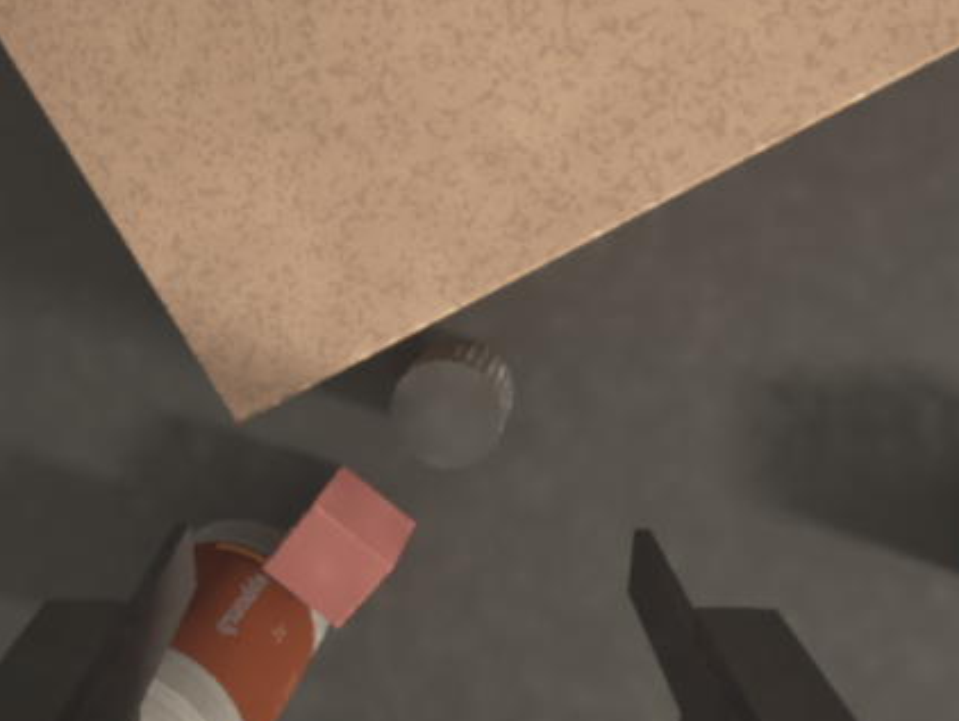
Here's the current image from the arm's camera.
Find the gripper displacement, left-right and up-down in the camera view, that aligns it with the box at (464, 7). I need it in cm. right by 0.9, then up by 10.7
how much do we shift the wrist sideways to center the fingers on the block at (339, 547)
I need it in cm. left by 2.0
The surface at (955, 483), relative to the gripper: left side or right side? right
Homework: in the wrist camera image, how far above or below the gripper axis is the surface at (955, 483) (cm)? up by 0.3
gripper pushed 7.9 centimeters where it points... still short of the block at (339, 547)? no
